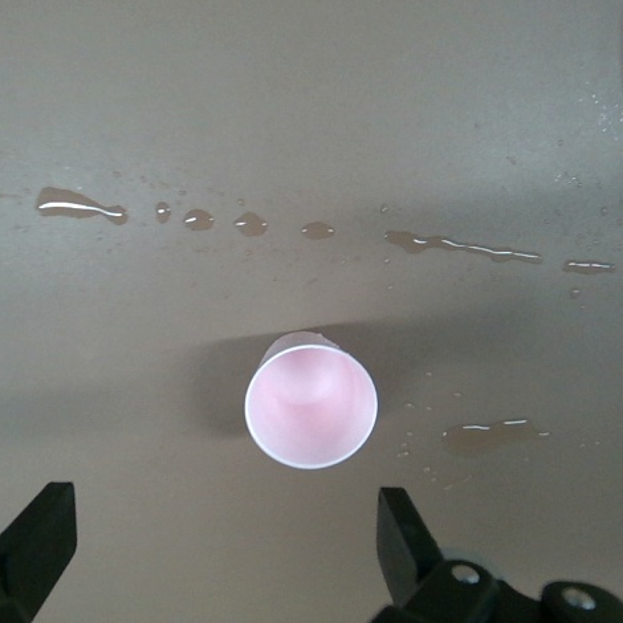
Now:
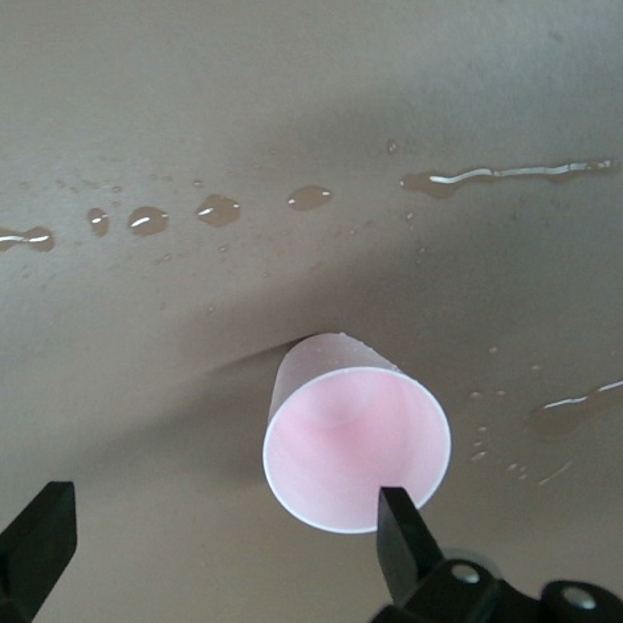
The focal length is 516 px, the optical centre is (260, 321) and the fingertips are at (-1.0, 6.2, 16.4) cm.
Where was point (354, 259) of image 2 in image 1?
[340, 282]
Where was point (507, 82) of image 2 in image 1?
[473, 183]
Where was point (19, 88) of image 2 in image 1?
[132, 106]
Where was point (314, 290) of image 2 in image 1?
[306, 298]
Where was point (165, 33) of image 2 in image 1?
[244, 95]
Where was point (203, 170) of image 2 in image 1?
[247, 193]
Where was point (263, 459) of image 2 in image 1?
[244, 403]
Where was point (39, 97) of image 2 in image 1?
[144, 116]
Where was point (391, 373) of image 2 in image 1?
[351, 360]
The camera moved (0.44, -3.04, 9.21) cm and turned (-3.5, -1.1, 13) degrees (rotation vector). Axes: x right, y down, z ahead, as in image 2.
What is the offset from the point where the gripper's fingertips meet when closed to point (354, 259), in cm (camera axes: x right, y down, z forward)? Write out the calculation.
Same point in image 1: (340, 282)
Lens distortion: small
Corrected for the turn = (340, 282) rotated by (3.5, 1.1, -13) degrees = (336, 232)
Parallax in y = 232 - 259 = -27 px
Pixels from centre = 232 - 321 = -89 px
Depth = (focal length · move down - pixels from centre · move ahead) / parallax = (516 · (-3.04) - (-89) · 9.21) / (-27) = (-1568.64 - (-819.69)) / (-27) = -748.95 / (-27) = 27.7 cm
Right of the camera = (x - centre x) · depth / focal length = (354 - 260) · 27.7 / 516 = 5.0 cm
Down from the camera = (y - centre y) · depth / focal length = (259 - 321) · 27.7 / 516 = -3.3 cm
From the fingertips = (right, down, depth) - fingertips = (5.0, -3.3, 27.7) - (-1.0, 6.2, 16.4) = (6.0, -9.5, 11.3) cm
Between the fingers? no
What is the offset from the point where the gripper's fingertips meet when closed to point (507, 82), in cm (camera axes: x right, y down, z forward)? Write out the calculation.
Same point in image 1: (473, 183)
Lens distortion: small
Corrected for the turn = (473, 183) rotated by (3.5, 1.1, -13) degrees = (448, 100)
Parallax in x = 448 - 507 = -59 px
Pixels from centre = 448 - 260 = 188 px
Depth = (focal length · move right - pixels from centre · move ahead) / parallax = (516 · 0.44 - 188 · 9.21) / (-59) = (227.04 - 1731.48) / (-59) = -1504.44 / (-59) = 25.5 cm
Right of the camera ≈ 12.3 cm
Down from the camera ≈ -11.9 cm
From the fingertips = (right, down, depth) - fingertips = (12.3, -11.9, 25.5) - (-1.0, 6.2, 16.4) = (13.3, -18.1, 9.1) cm
Between the fingers? no
